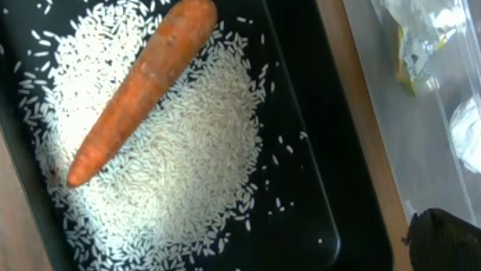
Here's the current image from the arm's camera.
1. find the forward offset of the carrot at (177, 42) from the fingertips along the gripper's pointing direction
about 16.2 cm
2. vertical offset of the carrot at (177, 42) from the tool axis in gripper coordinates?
2.1 cm down
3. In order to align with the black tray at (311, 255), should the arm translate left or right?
right
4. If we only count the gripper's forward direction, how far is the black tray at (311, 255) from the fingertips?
about 14.9 cm
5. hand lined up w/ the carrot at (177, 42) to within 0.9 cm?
no
